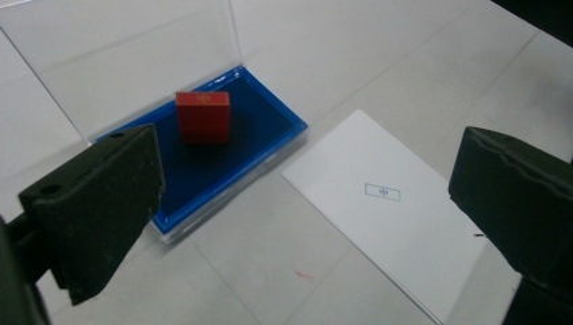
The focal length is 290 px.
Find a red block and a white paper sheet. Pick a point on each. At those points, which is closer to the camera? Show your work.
Red block: at (203, 107), depth ≈ 17.9 cm
White paper sheet: at (362, 179), depth ≈ 24.0 cm
Comparison: 17.9 < 24.0
Closer: red block
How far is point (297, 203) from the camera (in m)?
0.219
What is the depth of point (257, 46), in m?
0.297
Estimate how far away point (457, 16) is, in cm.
40.9
